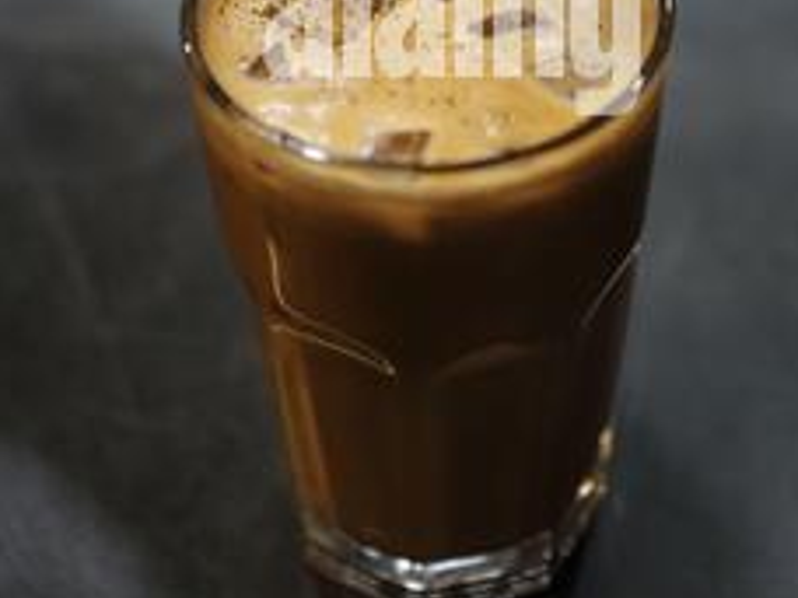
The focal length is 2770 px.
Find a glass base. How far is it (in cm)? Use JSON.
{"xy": [460, 571], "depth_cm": 54.1}
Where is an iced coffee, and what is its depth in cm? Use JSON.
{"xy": [432, 208], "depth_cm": 47.6}
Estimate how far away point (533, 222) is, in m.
0.484
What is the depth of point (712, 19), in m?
0.659
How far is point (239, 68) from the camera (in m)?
0.508
